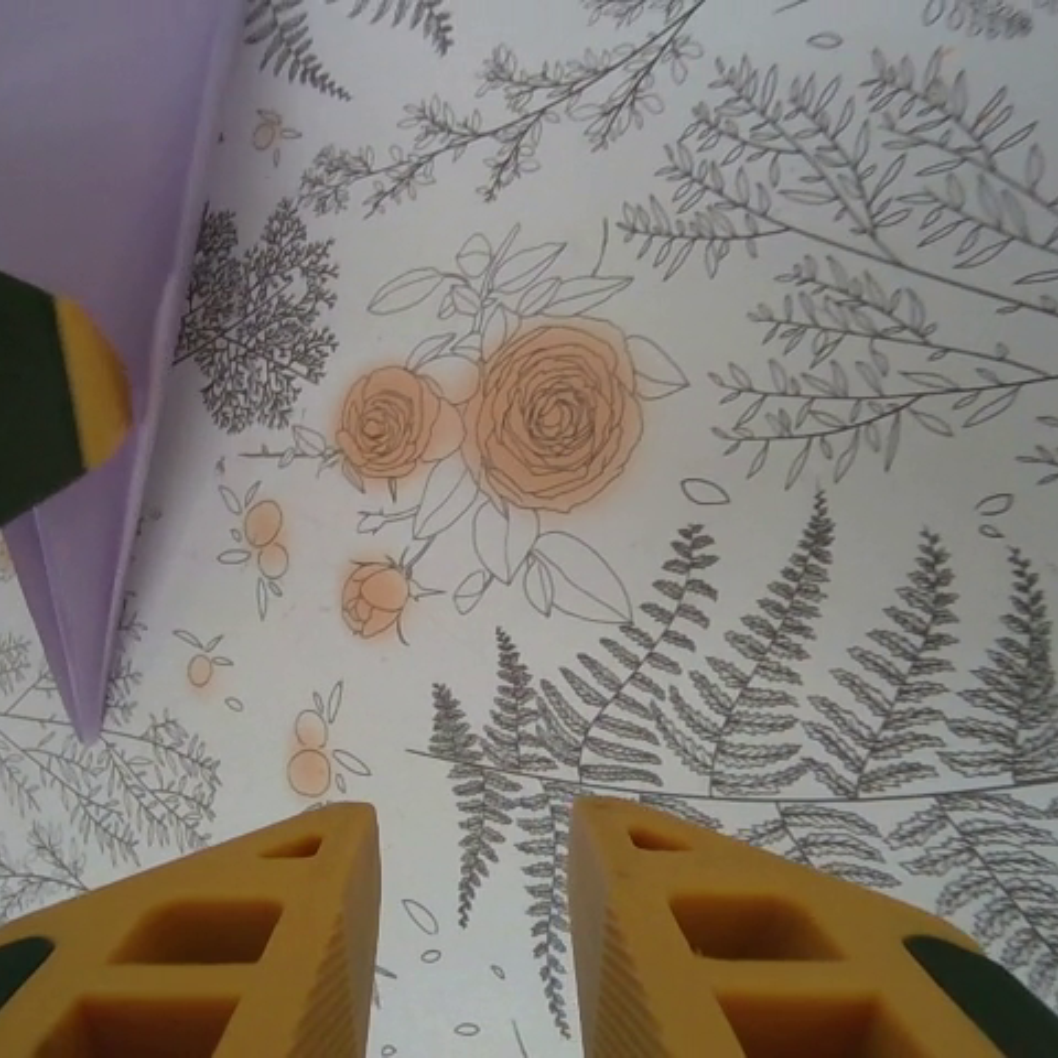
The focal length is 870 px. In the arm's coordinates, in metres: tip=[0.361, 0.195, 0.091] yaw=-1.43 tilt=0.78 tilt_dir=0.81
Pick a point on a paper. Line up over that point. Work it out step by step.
Paper: pixel (887, 666)
Spot straight below the gripper: (694, 758)
Gap right in the image ≈ 0.033 m
Gap up in the image ≈ 0.017 m
Image right, in the arm's axes = (cos(yaw), sin(yaw)) = (cos(-1.43), sin(-1.43)) = (0.140, -0.990)
Image up, in the arm's axes = (-sin(yaw), cos(yaw)) = (0.990, 0.140)
Move = gap right * image right + gap up * image up = 0.033 * (0.140, -0.990) + 0.017 * (0.990, 0.140) = (0.021, -0.030) m
New position = tip + move = (0.361, 0.195) + (0.021, -0.030) = (0.382, 0.165) m
Distance to move = sqrt(0.021^2 + (-0.030)^2) = 0.037 m
Lined up to begin with (within 0.02 m)? 0.037 >= 0.02, so no
